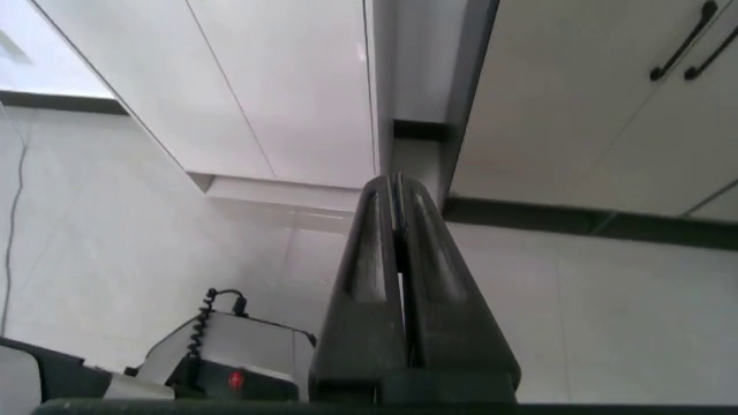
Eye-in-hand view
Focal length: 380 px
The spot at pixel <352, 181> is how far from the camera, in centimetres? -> 132.8 centimetres
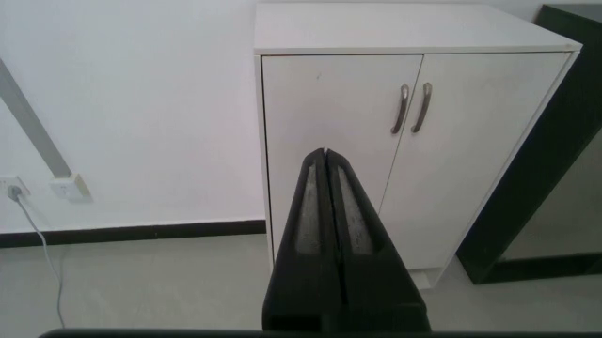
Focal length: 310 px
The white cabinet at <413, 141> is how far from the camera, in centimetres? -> 52.5 centimetres
